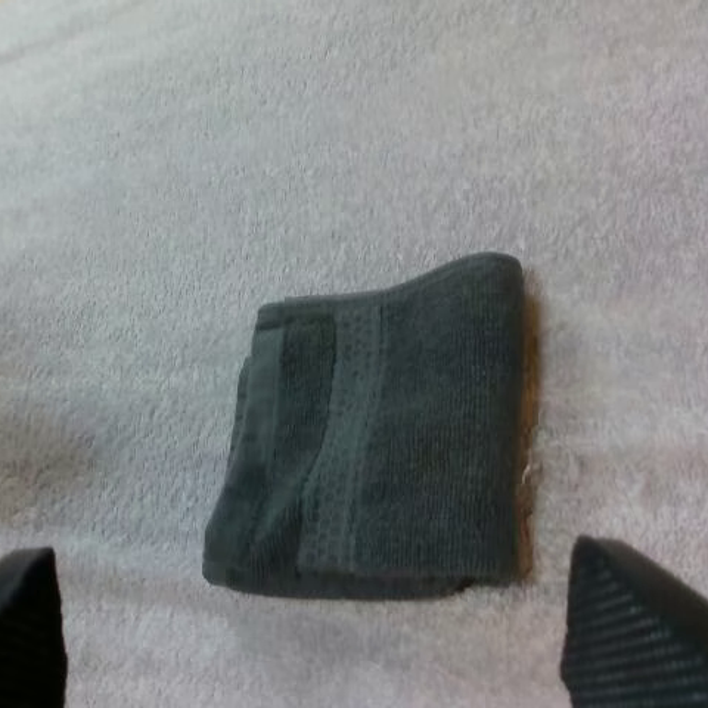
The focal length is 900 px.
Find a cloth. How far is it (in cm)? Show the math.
Location: (372, 478)
Endpoints: (359, 596), (368, 294)
Apparent span = √((368 − 359)² + (596 − 294)²) = 302 px
Actual span ≈ 13.6 cm
Distance = focal length × actual span / apparent span = 900 × 13.6 / 302 = 40.5 cm
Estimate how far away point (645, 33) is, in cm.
42.9
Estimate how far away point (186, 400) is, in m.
0.490
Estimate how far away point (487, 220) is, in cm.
43.4
